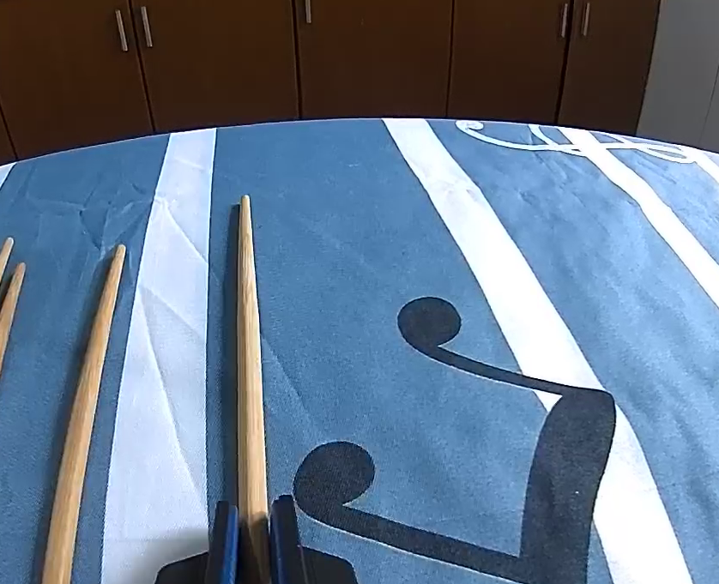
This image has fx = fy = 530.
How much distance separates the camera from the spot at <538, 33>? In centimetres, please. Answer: Looks like 134.0 centimetres.
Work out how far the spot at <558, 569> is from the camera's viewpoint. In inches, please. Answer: It's roughly 4.6 inches from the lens.
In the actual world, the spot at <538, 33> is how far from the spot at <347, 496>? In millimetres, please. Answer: Looks like 1551 millimetres.
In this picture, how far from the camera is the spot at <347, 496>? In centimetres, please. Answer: I'd estimate 13.0 centimetres.
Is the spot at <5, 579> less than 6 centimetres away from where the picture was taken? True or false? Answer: False
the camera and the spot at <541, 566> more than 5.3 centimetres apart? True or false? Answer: True
